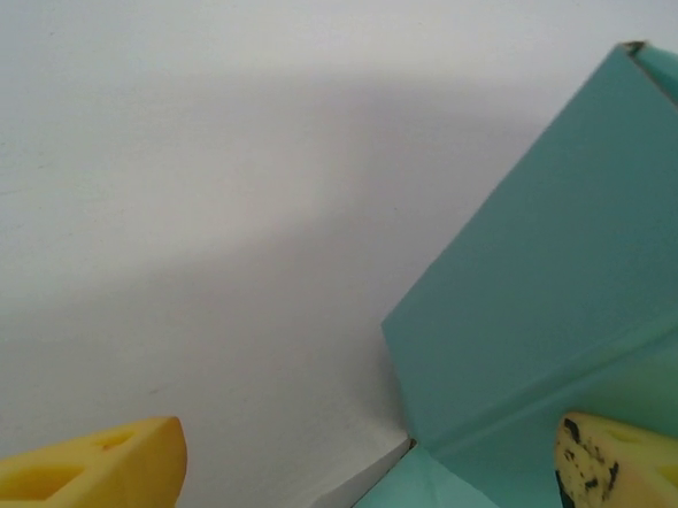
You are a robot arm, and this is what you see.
**Estimate the straight-line distance from the gripper tips to the box near (552, 293).**
around 46 mm

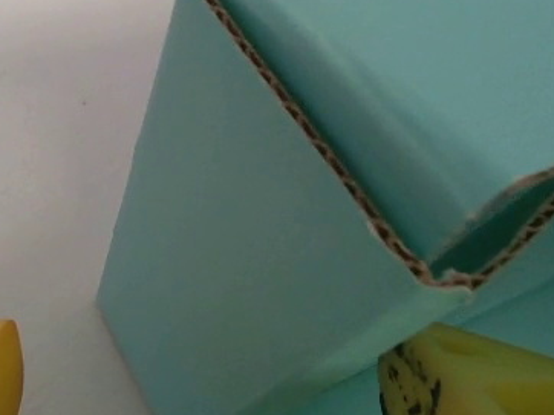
**Estimate the straight-line distance from the gripper tips to the paper box near (241, 265).**
around 23 mm

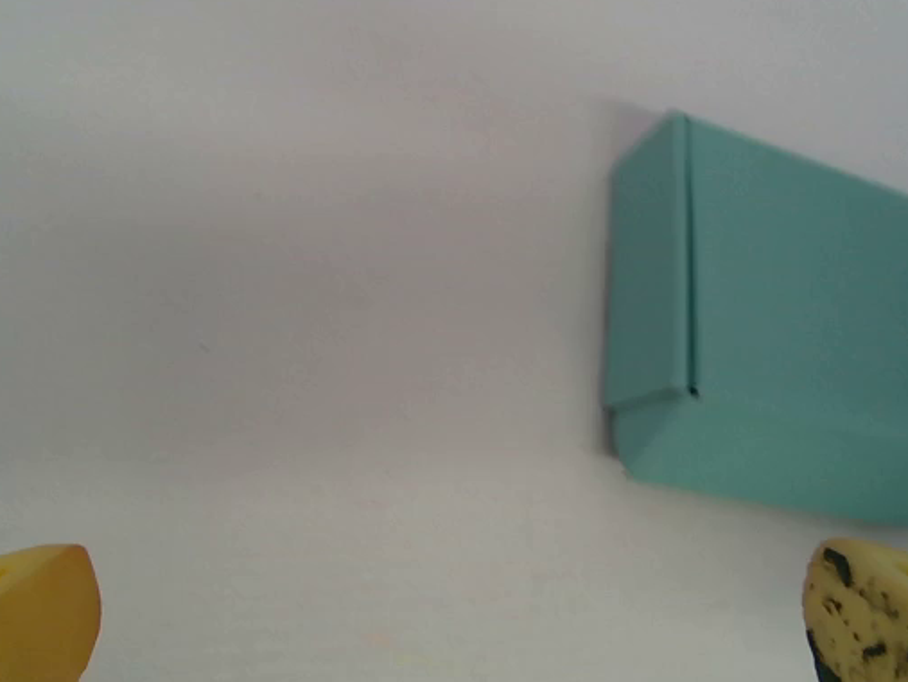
**Estimate the straight-line distance from the gripper tips to the box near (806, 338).**
around 177 mm

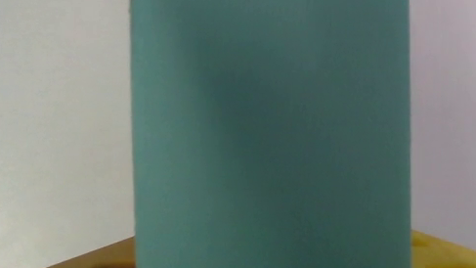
**Estimate the straight-line distance from the gripper tips to the paper box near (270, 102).**
around 52 mm

